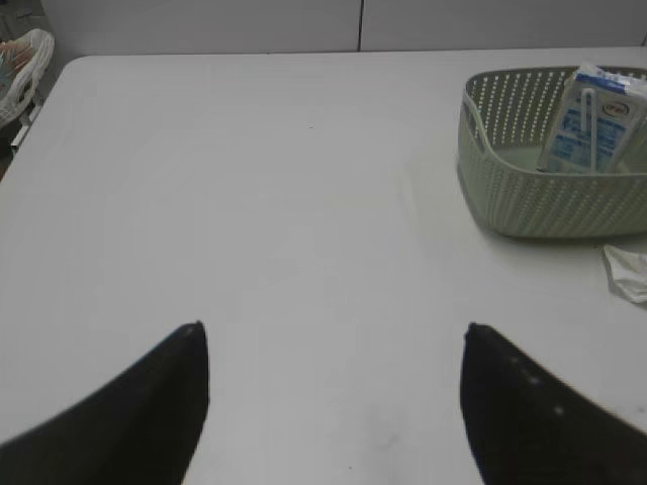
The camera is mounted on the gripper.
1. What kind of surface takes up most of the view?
It is a plain, smooth white tabletop.
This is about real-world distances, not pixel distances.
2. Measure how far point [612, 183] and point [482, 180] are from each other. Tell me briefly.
Estimated: 10.0 centimetres.
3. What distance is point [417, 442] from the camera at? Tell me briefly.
Somewhere near 34.4 centimetres.
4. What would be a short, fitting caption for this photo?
Carton in a basket on a table
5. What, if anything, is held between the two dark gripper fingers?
Nothing is held; the fingers are open and empty.
